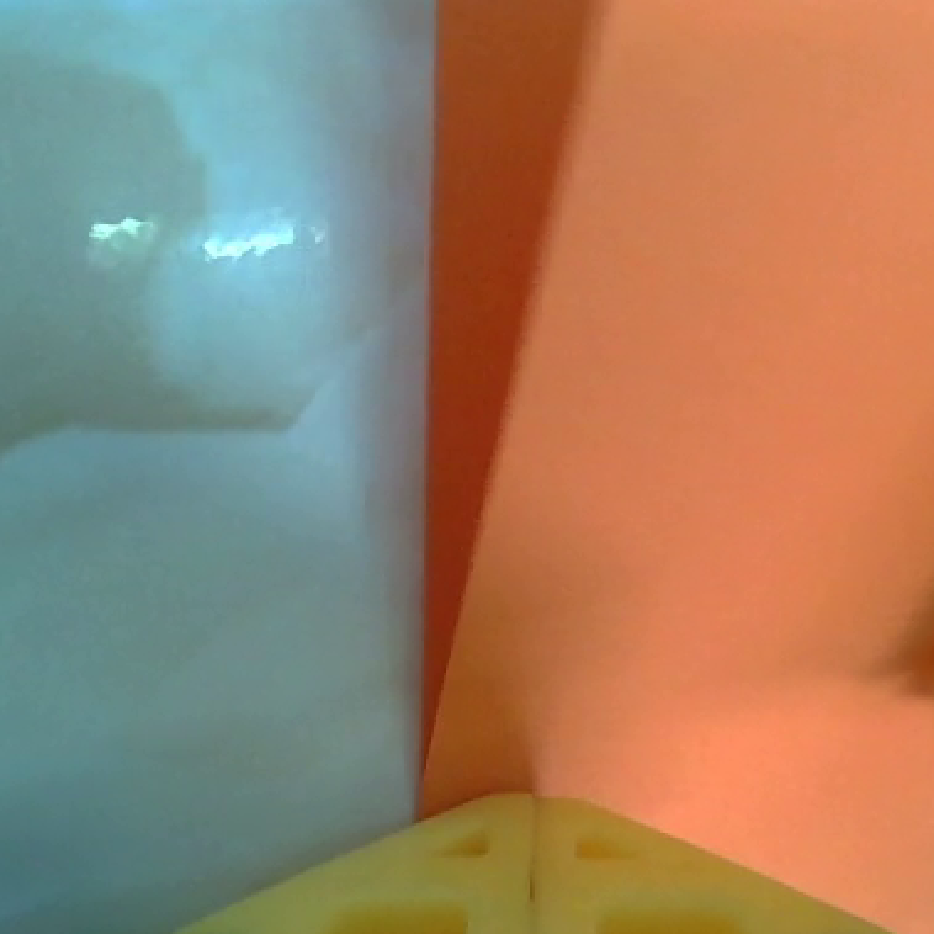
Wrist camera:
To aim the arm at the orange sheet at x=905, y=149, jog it 1.4 in to the right and 2.4 in up.
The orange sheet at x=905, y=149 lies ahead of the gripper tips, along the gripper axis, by 1.2 in.
